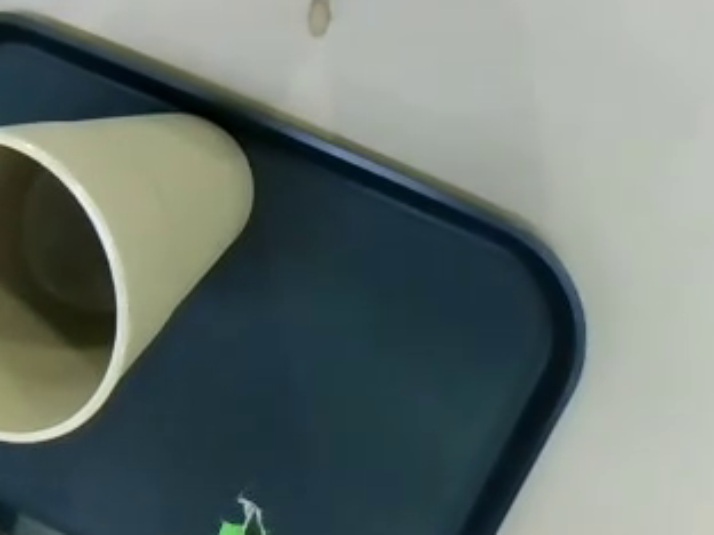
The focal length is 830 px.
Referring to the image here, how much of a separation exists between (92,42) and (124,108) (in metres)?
0.033

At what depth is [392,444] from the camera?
37.4cm

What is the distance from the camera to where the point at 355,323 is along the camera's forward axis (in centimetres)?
36.2

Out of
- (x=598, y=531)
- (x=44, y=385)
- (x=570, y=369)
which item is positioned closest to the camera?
(x=44, y=385)

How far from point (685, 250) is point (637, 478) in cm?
11.3

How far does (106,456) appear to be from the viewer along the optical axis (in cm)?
40.2

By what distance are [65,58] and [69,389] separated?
17.5 cm

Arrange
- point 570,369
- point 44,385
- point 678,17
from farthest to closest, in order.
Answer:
point 570,369
point 678,17
point 44,385

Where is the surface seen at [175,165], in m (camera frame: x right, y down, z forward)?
(-0.061, -0.034, 0.270)

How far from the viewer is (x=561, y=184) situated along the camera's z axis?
1.104ft

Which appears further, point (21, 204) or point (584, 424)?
point (584, 424)

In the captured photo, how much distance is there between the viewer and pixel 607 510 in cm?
37.3

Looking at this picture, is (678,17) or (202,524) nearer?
(678,17)

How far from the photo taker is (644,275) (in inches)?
13.42

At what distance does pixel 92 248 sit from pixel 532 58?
20.9 centimetres

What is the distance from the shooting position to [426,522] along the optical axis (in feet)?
1.258

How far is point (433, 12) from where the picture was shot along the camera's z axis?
12.86 inches

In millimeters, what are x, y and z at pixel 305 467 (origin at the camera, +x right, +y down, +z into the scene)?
(-26, 94, 384)

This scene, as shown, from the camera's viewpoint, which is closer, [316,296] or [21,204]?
[21,204]

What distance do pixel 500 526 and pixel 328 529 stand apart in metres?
0.084

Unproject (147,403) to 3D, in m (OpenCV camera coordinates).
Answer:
(-0.102, 0.064, 0.388)

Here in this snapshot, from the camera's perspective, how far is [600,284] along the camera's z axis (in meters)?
0.345

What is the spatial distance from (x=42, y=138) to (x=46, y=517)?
285mm
